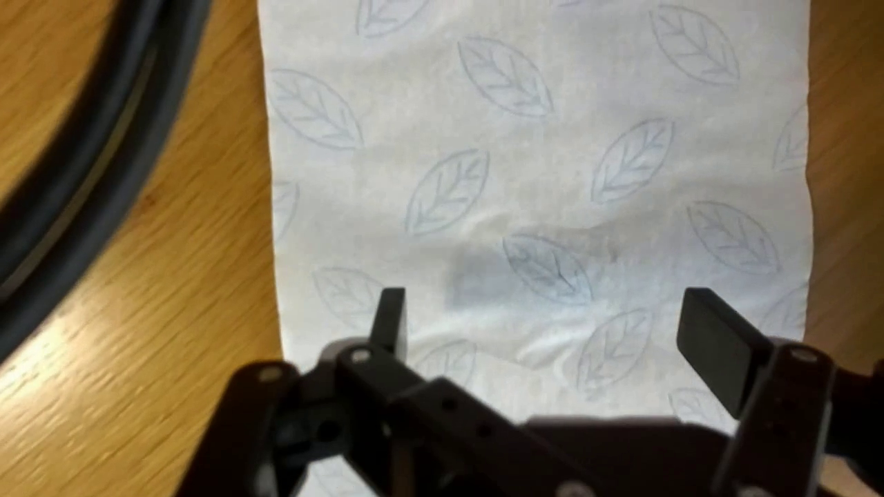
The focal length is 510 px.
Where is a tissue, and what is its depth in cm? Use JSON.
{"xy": [524, 173], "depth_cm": 18.4}
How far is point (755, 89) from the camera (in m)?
0.183
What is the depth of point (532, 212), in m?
0.185
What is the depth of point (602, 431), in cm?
9.0
